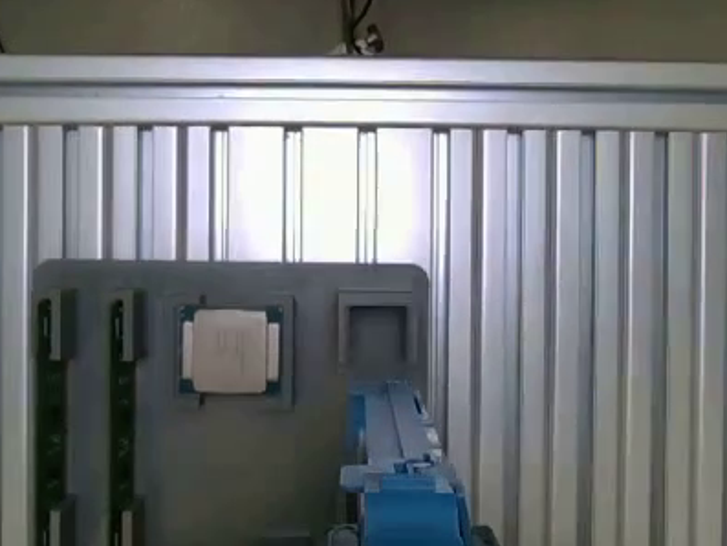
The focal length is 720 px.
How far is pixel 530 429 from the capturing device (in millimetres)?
388

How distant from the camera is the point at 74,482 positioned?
37.2 cm

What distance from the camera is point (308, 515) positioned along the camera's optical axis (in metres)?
0.377

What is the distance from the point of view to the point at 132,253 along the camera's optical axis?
0.380m

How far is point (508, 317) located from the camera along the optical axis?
1.275 ft

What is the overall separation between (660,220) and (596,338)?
73mm

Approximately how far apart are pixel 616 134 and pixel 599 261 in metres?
0.069

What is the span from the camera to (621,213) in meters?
0.392

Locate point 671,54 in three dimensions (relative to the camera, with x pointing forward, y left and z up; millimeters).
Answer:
(1230, -526, 374)

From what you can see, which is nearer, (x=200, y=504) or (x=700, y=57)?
(x=200, y=504)

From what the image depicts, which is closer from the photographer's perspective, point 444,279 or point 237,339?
point 237,339

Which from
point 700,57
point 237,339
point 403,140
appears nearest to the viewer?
point 237,339

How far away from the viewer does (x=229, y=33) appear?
1.222 metres

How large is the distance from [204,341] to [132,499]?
0.296ft

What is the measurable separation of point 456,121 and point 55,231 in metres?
0.221

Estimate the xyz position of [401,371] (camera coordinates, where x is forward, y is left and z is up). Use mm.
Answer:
(378, -20, -51)

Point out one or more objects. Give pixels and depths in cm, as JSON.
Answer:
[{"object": "tray", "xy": [227, 497], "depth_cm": 37.6}, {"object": "disk", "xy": [400, 515], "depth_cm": 11.3}]

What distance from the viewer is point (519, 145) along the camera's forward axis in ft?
1.280
